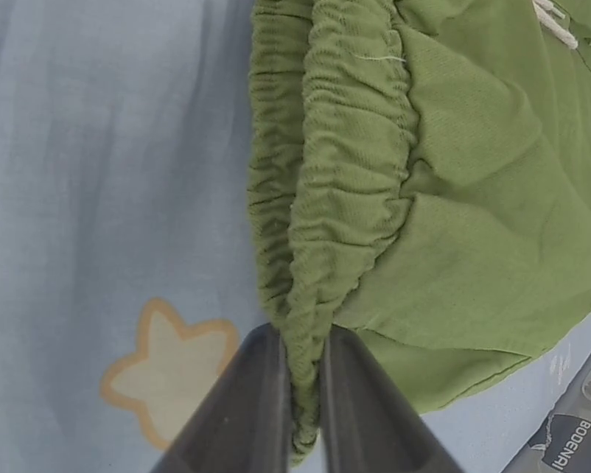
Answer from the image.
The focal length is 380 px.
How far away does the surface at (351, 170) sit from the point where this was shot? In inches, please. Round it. 3in.
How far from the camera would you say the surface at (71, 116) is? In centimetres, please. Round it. 7cm.
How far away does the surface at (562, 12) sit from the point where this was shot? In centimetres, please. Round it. 19cm.
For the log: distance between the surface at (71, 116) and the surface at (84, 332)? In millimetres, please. 47mm.
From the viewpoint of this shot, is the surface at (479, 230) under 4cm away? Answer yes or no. No.
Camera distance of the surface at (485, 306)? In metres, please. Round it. 0.12m.
